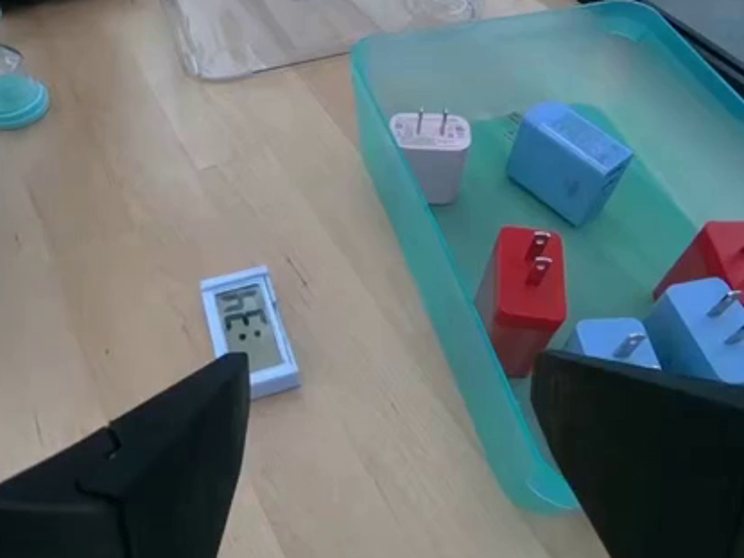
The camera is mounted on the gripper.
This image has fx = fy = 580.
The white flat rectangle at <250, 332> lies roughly 179mm from the fingertips.
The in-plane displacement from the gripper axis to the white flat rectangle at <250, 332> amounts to 57mm left and 65mm down.
